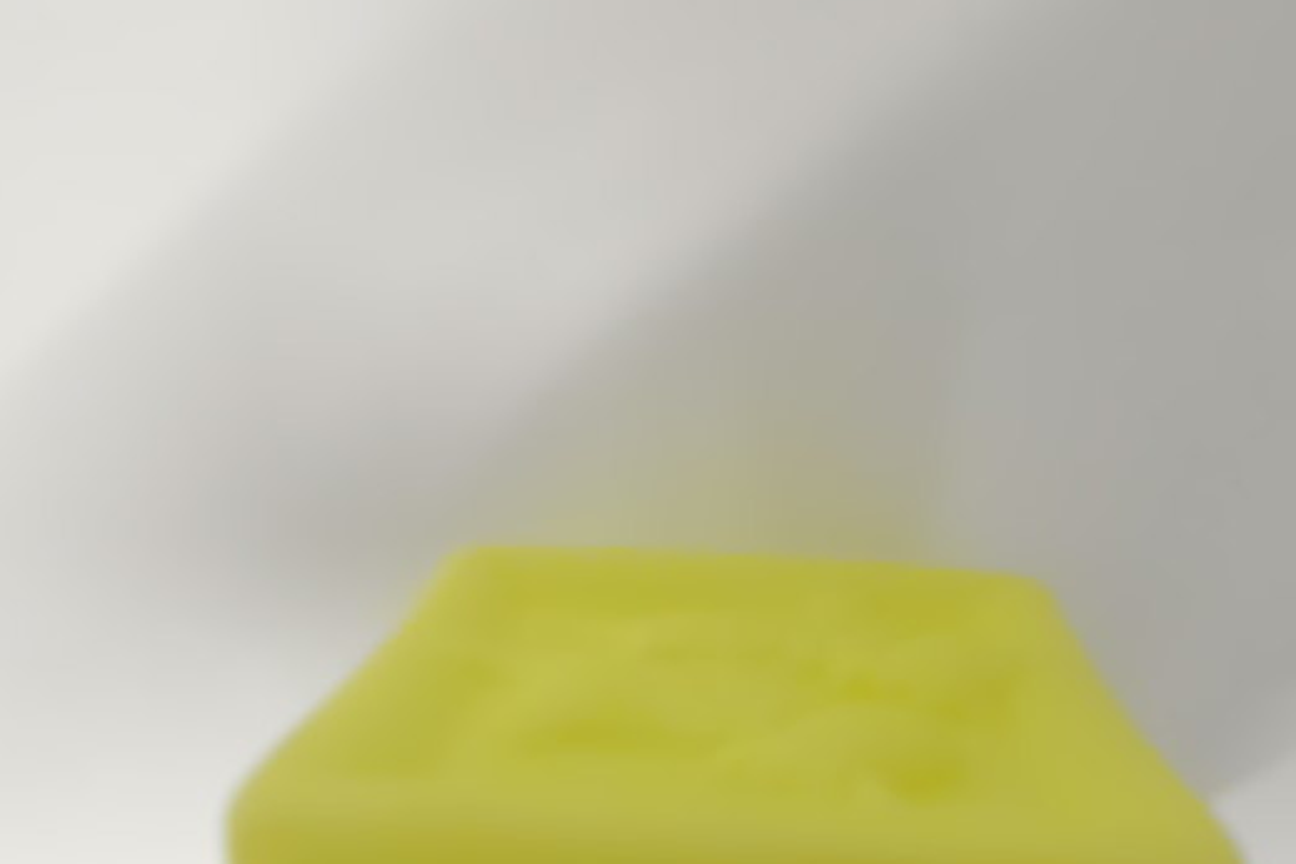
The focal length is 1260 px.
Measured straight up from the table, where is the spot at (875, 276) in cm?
Relative to the table, the height of the spot at (875, 276) is 0.0 centimetres.
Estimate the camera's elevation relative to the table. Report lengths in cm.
The lens's height over the table is 13.1 centimetres.
